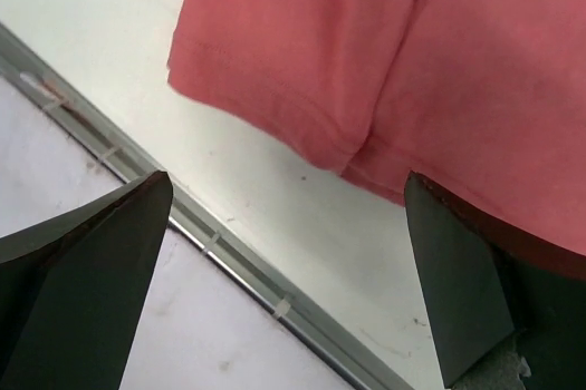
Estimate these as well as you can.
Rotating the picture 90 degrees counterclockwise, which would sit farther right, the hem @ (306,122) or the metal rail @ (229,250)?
the metal rail
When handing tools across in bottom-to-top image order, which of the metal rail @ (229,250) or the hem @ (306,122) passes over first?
the metal rail
